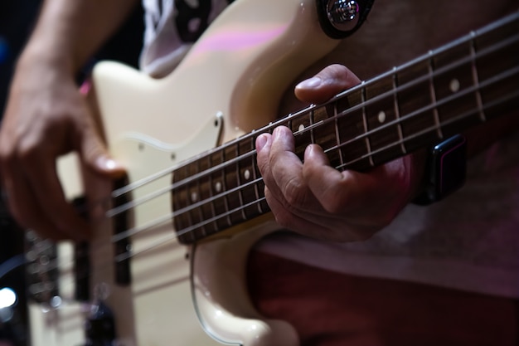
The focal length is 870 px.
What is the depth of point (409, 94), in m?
0.419
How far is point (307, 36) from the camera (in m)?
0.486
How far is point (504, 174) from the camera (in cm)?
55.3
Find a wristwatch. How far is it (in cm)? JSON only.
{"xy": [443, 170], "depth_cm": 46.6}
